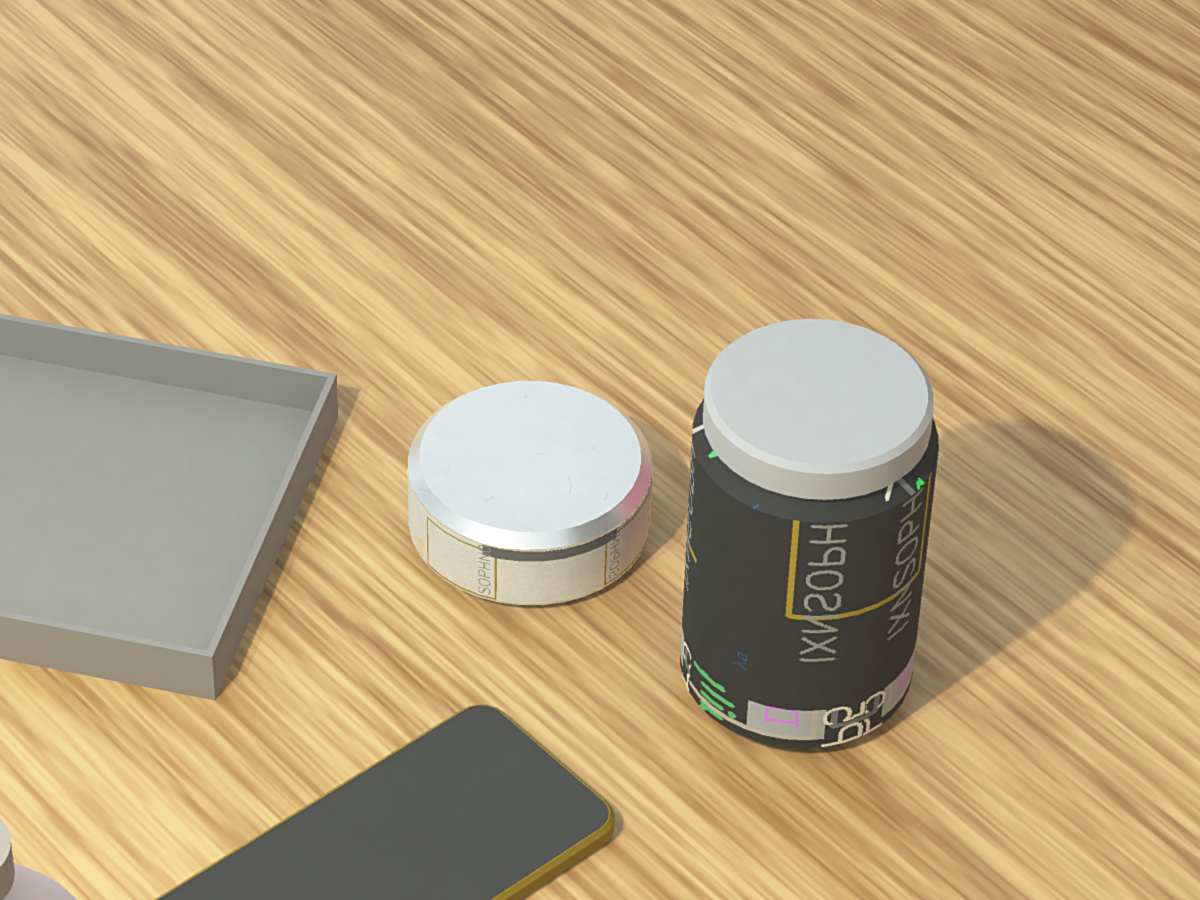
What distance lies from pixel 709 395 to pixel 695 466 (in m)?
0.026

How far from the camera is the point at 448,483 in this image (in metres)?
1.266

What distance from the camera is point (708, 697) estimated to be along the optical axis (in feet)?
4.017

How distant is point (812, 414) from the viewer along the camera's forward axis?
45.49 inches

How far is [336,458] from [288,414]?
2.7cm

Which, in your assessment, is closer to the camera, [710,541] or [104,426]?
[710,541]

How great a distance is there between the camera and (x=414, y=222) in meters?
1.423

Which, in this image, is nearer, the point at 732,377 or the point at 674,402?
the point at 732,377

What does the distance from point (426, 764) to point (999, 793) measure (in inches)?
7.43

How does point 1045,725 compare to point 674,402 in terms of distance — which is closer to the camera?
point 1045,725

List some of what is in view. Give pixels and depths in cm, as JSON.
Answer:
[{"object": "jar", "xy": [807, 532], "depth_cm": 115.2}]

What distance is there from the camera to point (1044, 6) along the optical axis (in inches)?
60.45

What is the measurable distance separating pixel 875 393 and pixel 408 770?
198 mm

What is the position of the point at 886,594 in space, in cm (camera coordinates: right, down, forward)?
(9.2, 4.6, 118.2)

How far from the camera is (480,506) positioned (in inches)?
49.55

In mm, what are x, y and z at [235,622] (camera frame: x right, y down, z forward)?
(-123, 58, 1246)

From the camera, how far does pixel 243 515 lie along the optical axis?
129.8 centimetres

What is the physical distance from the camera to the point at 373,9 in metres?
1.523
